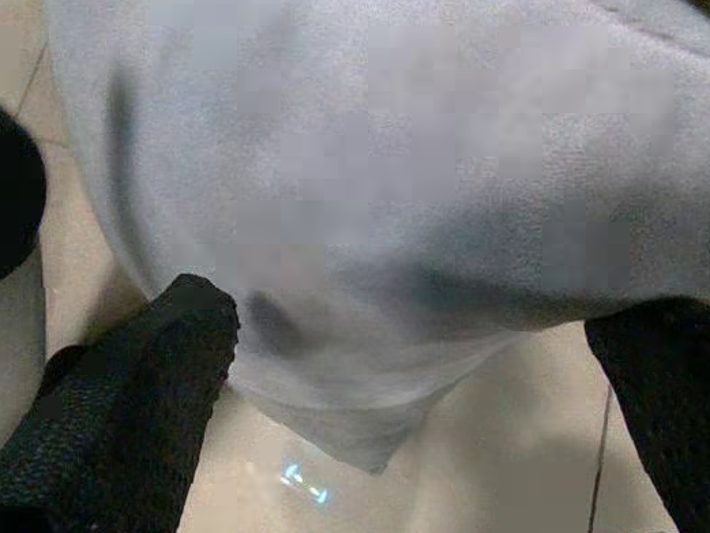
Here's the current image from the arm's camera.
**Question:** Depth to the point at (384, 211), please. (Unit: centimetres) No need to be exact.
**Answer:** Roughly 9 cm.

**Question:** Which sits in front relative to the camera, the point at (480, 44) or the point at (405, 344)?
**Answer:** The point at (480, 44) is closer to the camera.

**Question:** please estimate depth for the point at (325, 165)
(Unit: centimetres) No need to be exact.
**Answer:** It's about 9 cm away.

**Question:** 3.2 cm: is the point at (646, 357) farther than that from the camera?
**Answer:** Yes.

**Question:** Please determine whether the point at (529, 518) is closer to the camera than the point at (326, 345).
**Answer:** No.

